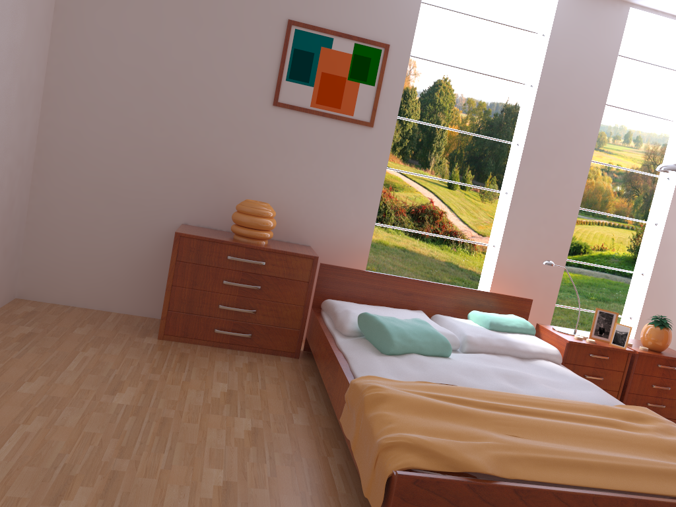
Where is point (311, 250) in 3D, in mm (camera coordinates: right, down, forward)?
(-164, -18, 3580)

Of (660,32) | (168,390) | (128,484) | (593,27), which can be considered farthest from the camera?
(660,32)

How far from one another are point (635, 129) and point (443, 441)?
5.14 meters

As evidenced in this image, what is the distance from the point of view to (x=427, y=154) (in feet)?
19.5

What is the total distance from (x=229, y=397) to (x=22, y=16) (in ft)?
6.97

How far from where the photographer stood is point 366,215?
3.80m

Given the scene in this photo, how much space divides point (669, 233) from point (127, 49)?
12.6 ft

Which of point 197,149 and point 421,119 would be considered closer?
point 197,149

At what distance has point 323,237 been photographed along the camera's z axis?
3.78 metres

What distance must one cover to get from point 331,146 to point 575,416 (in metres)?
2.15

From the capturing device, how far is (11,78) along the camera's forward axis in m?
2.90

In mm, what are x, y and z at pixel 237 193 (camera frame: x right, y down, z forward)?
(-627, -372, 3647)

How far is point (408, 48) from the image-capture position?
3.68 metres

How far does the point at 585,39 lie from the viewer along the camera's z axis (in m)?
3.87

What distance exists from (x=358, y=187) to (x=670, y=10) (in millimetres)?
2381

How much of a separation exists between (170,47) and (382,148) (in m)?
1.42

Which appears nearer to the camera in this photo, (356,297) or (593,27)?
(356,297)

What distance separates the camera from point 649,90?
19.0 ft

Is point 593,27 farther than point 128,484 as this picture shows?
Yes

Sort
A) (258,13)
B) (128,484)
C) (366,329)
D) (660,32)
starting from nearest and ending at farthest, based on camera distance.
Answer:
(128,484) → (366,329) → (258,13) → (660,32)

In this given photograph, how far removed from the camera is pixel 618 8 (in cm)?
387

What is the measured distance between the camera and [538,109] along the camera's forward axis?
3888 millimetres

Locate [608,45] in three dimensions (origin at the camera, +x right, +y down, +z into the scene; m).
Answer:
(1.80, -1.38, 3.90)
